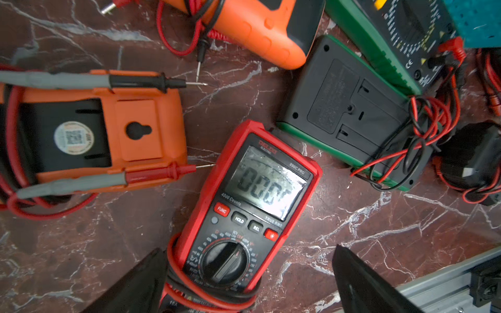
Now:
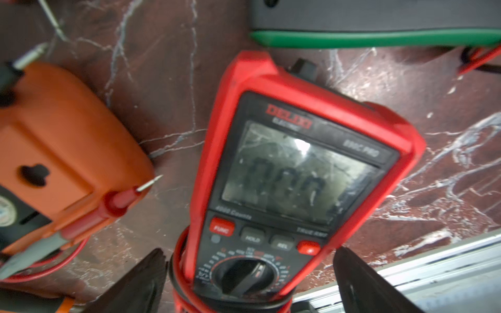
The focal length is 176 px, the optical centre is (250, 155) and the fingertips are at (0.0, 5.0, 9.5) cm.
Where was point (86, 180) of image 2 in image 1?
[164, 148]
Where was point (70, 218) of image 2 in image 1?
[141, 166]
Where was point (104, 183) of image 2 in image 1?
[175, 155]
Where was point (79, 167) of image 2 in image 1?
[168, 139]
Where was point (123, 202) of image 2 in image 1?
[185, 170]
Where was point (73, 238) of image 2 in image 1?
[131, 182]
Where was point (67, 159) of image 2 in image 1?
[166, 131]
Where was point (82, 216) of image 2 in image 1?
[152, 168]
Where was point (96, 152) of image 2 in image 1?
[178, 136]
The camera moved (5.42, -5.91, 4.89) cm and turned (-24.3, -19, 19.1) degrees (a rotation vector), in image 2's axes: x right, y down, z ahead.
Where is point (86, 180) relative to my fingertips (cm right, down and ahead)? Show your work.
Same point in image 1: (164, 148)
Lens distortion: small
With the camera's turn undone = (164, 148) rotated by (24.3, 19, -19.1) degrees = (214, 93)
Parallax in x = 214 - 86 = 128 px
Pixels from centre = 214 - 250 = -36 px
Depth = (focal length × move right - pixels from centre × move ahead) / parallax = (176 × 5.42 - (-36) × 4.89) / 128 = (953.92 - (-176.04)) / 128 = 1129.96 / 128 = 8.8 cm
Right of the camera = (x - centre x) × depth / focal length = (86 - 250) × 8.8 / 176 = -8.2 cm
Down from the camera = (y - centre y) × depth / focal length = (180 - 155) × 8.8 / 176 = 1.3 cm
Offset = (right, down, depth) - fingertips = (-8.2, 1.3, 8.8) - (0.0, 5.0, 9.5) = (-8.2, -3.7, -0.7) cm
Is that point where the fingertips would close? no
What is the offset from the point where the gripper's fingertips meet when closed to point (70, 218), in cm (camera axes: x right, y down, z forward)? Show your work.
Same point in image 1: (141, 166)
Lens distortion: small
With the camera's turn undone = (141, 166) rotated by (24.3, 19, -19.1) degrees = (205, 116)
Parallax in x = 205 - 70 = 135 px
Pixels from centre = 205 - 250 = -45 px
Depth = (focal length × move right - pixels from centre × move ahead) / parallax = (176 × 5.42 - (-45) × 4.89) / 135 = (953.92 - (-220.05)) / 135 = 1173.97 / 135 = 8.7 cm
Right of the camera ≈ -8.9 cm
Down from the camera ≈ 2.9 cm
Offset = (right, down, depth) - fingertips = (-8.9, 2.9, 8.7) - (0.0, 5.0, 9.5) = (-8.9, -2.1, -0.8) cm
Is that point where the fingertips would close? no
